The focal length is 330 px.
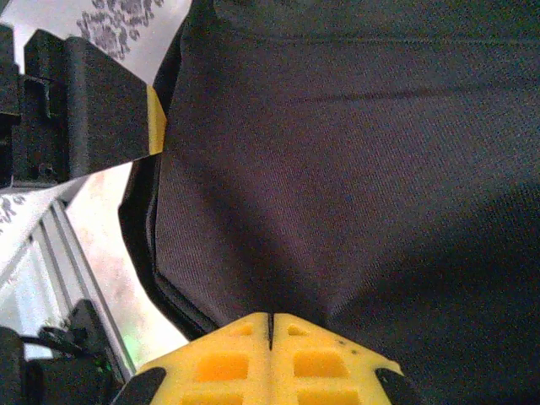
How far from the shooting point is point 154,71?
50.8 cm

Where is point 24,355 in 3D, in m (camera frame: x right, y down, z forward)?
(-0.192, 0.117, 0.257)

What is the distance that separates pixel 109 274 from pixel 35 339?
0.094 meters

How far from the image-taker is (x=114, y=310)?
13.96 inches

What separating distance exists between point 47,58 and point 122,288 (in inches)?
11.13

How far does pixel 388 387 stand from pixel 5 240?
0.626 m

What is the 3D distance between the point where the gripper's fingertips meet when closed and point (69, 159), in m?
0.108

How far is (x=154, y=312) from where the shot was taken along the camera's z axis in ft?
1.055

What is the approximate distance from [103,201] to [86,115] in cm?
34.3

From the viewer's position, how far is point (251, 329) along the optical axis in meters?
0.081

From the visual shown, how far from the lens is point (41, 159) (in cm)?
12.6

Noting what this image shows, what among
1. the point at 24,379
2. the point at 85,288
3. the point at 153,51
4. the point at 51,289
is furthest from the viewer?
the point at 153,51

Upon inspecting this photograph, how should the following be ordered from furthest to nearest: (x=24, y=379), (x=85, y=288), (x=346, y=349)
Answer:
(x=85, y=288) > (x=24, y=379) > (x=346, y=349)

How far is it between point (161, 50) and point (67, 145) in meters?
0.431

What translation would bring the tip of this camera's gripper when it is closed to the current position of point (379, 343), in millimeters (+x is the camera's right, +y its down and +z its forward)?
(47, 25, 52)

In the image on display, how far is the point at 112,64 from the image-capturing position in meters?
0.145

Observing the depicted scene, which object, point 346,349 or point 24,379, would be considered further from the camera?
point 24,379

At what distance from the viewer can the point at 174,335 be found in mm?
299

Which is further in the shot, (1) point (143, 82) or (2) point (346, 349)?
(1) point (143, 82)

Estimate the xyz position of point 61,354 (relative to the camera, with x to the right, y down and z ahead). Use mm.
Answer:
(-224, 159, 352)

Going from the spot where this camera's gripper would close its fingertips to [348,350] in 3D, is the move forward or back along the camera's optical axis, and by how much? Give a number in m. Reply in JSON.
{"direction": "back", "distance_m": 0.023}

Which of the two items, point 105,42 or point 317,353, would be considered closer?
point 317,353

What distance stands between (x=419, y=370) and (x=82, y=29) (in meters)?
0.524

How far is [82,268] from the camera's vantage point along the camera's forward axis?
41.5cm

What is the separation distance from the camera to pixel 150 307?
327mm

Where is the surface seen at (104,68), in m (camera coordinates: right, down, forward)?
(-0.071, -0.059, 0.142)

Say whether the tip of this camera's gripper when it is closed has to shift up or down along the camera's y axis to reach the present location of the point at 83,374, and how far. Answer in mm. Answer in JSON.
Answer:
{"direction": "down", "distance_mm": 115}
